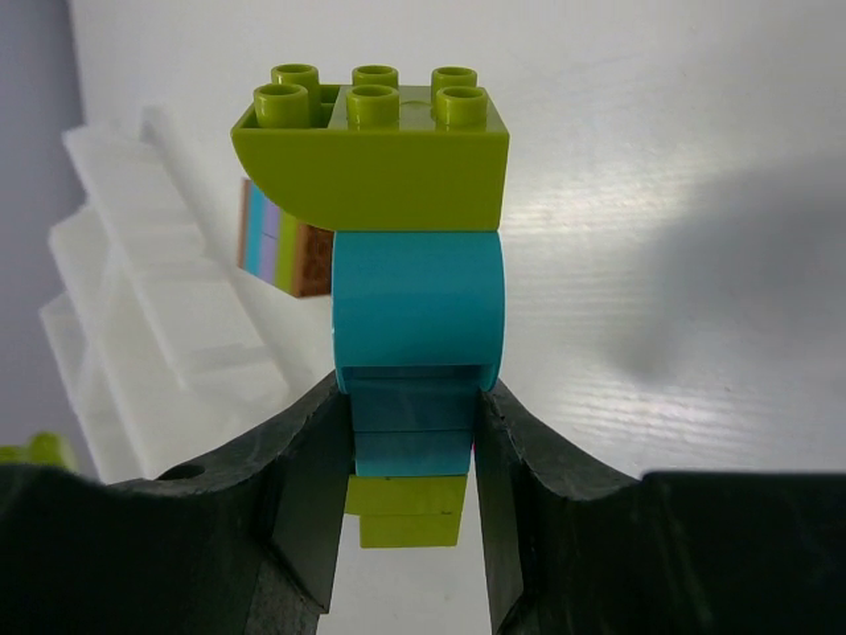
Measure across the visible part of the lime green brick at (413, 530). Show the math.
Physical span ≈ 3.0 cm
Endpoints: (359, 531), (459, 530)
Apparent span = √((459 - 359)² + (531 - 530)²) = 100 px
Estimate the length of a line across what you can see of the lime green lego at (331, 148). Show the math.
Physical span ≈ 5.0 cm
Endpoints: (235, 148), (506, 148)
Apparent span = 506 - 235 = 271 px
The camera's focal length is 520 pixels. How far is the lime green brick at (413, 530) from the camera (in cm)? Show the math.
Depth = focal length × physical span / apparent span = 520 × 3.0 / 100 = 15.6 cm
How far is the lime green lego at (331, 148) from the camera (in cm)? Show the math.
Depth = focal length × physical span / apparent span = 520 × 5.0 / 271 = 9.6 cm
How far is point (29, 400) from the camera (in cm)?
64.2
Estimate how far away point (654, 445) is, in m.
0.218
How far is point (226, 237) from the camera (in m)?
0.436
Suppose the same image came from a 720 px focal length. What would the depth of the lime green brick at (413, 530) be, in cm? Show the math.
Depth = focal length × physical span / apparent span = 720 × 3.0 / 100 = 21.6 cm
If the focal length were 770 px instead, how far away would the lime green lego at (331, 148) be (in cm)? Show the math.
Depth = focal length × physical span / apparent span = 770 × 5.0 / 271 = 14.2 cm
